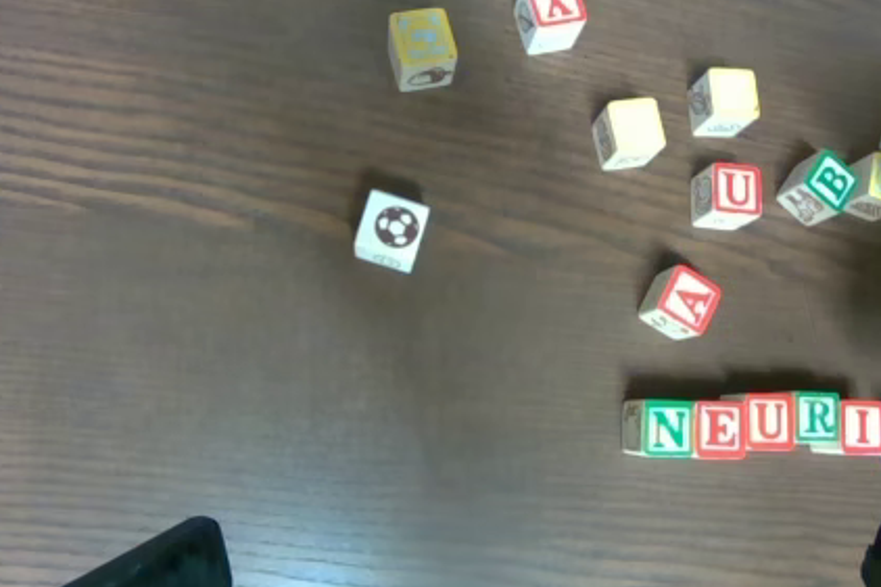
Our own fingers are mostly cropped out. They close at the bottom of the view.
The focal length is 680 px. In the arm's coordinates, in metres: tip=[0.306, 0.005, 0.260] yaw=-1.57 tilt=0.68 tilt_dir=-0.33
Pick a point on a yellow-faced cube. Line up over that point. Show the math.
Yellow-faced cube: at (422, 49)
Where the gripper would land: (405, 473)
Offset right in the picture ≈ -0.003 m
Offset up in the picture ≈ 0.218 m
Picture right, in the arm's axes = (cos(yaw), sin(yaw)) = (cos(-1.57), sin(-1.57)) = (0.001, -1.000)
Picture up, in the arm's axes = (-sin(yaw), cos(yaw)) = (1.000, 0.001)
Move = offset right × picture right + offset up × picture up = -0.003 × (0.001, -1.000) + 0.218 × (1.000, 0.001) = (0.218, 0.003) m
New position = tip + move = (0.306, 0.005) + (0.218, 0.003) = (0.524, 0.008) m
Length of the move = √(0.218² + 0.003²) = 0.218 m
Already lined up (within 0.02 m)? 0.218 ≥ 0.02, so no
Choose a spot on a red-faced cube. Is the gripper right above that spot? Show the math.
Red-faced cube: at (729, 182)
Where the gripper would land: (405, 473)
Offset right in the picture ≈ 0.173 m
Offset up in the picture ≈ 0.163 m
Picture right, in the arm's axes = (cos(yaw), sin(yaw)) = (cos(-1.57), sin(-1.57)) = (0.001, -1.000)
Picture up, in the arm's axes = (-sin(yaw), cos(yaw)) = (1.000, 0.001)
Move = offset right × picture right + offset up × picture up = 0.173 × (0.001, -1.000) + 0.163 × (1.000, 0.001) = (0.163, -0.173) m
New position = tip + move = (0.306, 0.005) + (0.163, -0.173) = (0.469, -0.168) m
Length of the move = √(0.163² + (-0.173)²) = 0.238 m
Lined up (within 0.02 m)? 0.238 ≥ 0.02, so no
